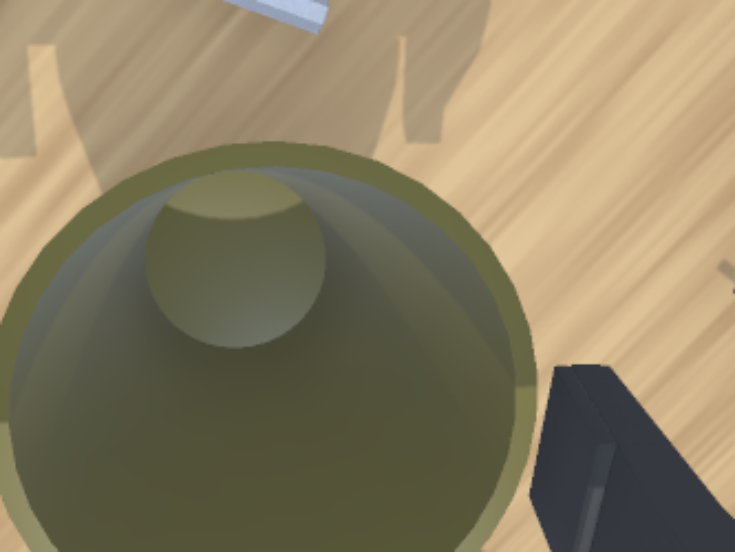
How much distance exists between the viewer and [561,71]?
8.19 inches

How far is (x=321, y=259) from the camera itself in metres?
0.20

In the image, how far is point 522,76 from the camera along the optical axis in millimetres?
206

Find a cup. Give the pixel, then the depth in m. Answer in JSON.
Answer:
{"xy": [261, 400], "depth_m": 0.177}

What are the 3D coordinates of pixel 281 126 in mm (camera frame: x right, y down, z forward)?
(-21, -36, 197)

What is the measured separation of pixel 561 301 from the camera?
8.76 inches

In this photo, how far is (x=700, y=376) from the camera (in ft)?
0.78

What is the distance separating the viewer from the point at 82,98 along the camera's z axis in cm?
18.6

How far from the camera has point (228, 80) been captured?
192mm

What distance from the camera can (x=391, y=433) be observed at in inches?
5.66
